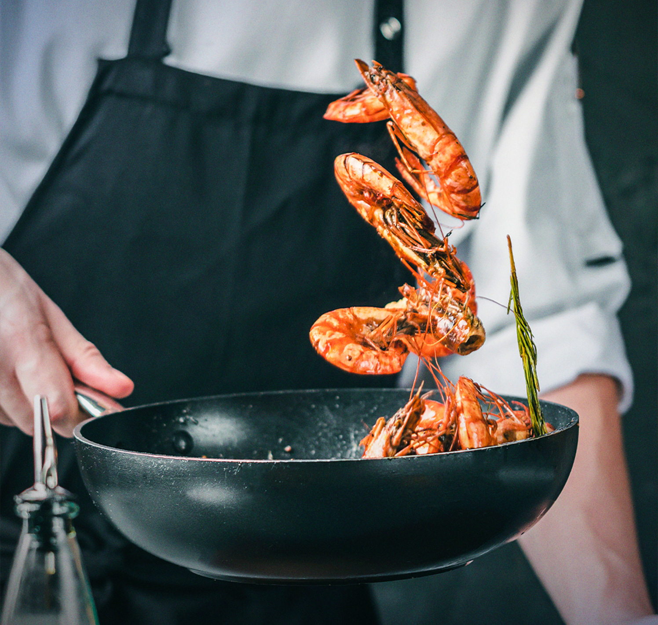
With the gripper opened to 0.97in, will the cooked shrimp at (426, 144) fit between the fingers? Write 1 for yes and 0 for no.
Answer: 0
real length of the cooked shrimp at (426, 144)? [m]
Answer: I'd put the cooked shrimp at (426, 144) at 0.120m.
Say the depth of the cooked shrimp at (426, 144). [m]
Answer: Roughly 0.554m from the viewpoint.
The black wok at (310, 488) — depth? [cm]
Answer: The depth is 44.2cm.
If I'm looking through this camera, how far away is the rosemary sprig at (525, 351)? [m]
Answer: 0.548m or so.
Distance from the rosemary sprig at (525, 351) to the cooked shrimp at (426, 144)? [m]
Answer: Just about 0.138m.
